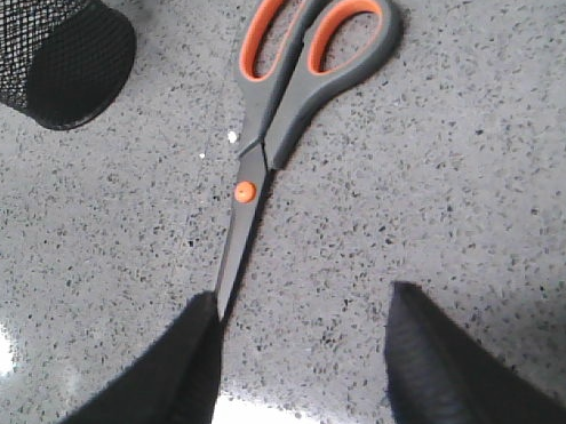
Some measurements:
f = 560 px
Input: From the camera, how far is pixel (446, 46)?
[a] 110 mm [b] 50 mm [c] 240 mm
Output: c
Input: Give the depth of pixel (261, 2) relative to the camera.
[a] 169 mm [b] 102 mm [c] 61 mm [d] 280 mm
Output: d
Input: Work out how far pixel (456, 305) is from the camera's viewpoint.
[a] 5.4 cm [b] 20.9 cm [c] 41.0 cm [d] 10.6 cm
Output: b
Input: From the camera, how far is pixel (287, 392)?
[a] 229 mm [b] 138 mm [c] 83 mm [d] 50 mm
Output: a
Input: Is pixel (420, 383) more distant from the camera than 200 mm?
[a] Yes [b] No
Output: b
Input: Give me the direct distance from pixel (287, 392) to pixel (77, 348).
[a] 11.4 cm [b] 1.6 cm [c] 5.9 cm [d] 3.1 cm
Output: a
